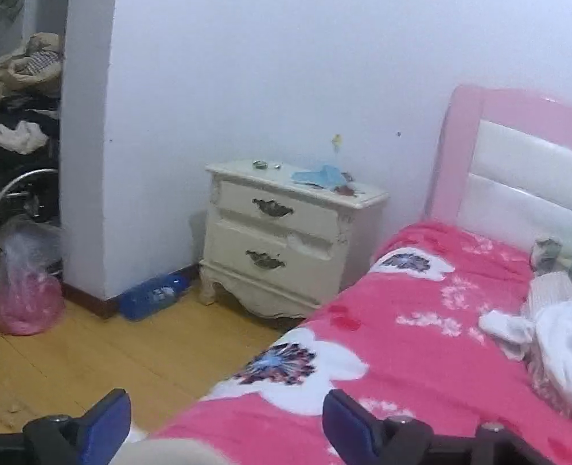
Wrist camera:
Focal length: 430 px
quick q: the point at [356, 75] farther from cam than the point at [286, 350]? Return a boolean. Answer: True
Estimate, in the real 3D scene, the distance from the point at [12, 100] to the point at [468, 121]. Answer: Close to 6 ft.
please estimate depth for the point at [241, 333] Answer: 5 ft or so.
